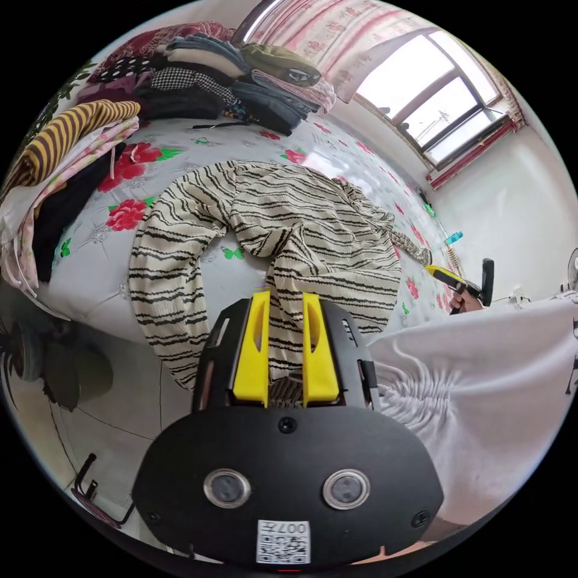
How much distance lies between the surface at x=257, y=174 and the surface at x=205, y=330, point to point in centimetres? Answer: Around 38.7 cm, point to point.
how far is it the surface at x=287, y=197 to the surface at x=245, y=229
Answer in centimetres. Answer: Around 14.7 cm, point to point.
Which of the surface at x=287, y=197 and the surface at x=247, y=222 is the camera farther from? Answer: The surface at x=287, y=197 is further away.
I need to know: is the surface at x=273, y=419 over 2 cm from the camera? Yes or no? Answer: Yes
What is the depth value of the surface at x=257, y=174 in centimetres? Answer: It's 36.6 cm away.
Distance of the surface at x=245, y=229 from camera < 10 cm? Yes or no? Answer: No
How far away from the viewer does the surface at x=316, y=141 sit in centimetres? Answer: The surface at x=316, y=141 sits about 70.5 cm away.
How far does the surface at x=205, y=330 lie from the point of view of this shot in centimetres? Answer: It's 22.0 cm away.
